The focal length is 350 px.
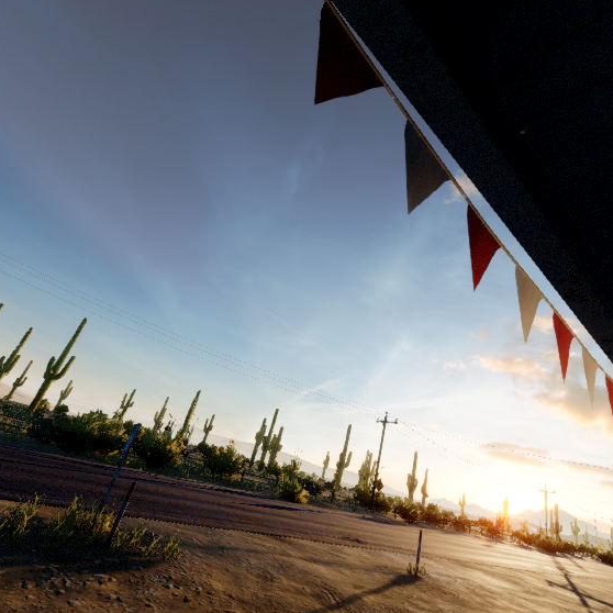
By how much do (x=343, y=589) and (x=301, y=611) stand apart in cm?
185

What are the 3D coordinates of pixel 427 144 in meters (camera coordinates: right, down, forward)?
(0.52, -0.69, 1.48)

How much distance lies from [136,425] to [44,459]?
798 centimetres

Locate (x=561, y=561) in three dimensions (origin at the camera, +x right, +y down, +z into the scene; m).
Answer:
(23.45, 23.32, 31.05)

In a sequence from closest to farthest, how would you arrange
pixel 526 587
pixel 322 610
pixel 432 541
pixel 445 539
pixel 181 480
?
pixel 322 610 → pixel 526 587 → pixel 181 480 → pixel 432 541 → pixel 445 539

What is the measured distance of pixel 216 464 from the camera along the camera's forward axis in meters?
21.8

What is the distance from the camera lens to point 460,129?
198 centimetres

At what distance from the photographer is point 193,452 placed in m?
47.3

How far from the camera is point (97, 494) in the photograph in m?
8.71

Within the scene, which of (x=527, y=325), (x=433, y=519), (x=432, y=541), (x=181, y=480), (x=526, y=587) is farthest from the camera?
(x=433, y=519)

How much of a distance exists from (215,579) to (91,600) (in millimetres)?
2039

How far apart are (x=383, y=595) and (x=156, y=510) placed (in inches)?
219

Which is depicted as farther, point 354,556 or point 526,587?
point 526,587

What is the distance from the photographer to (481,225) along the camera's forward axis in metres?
1.69

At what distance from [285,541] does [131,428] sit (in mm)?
38918

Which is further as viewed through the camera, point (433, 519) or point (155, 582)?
point (433, 519)

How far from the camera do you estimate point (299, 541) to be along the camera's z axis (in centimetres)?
996

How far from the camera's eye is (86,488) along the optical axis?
9.08m

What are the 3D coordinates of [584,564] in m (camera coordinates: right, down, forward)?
(31.09, 28.61, 37.65)

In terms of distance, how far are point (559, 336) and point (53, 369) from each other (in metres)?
43.4

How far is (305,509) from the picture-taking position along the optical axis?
717 inches

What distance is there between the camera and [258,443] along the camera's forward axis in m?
49.8

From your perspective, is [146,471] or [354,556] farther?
[146,471]
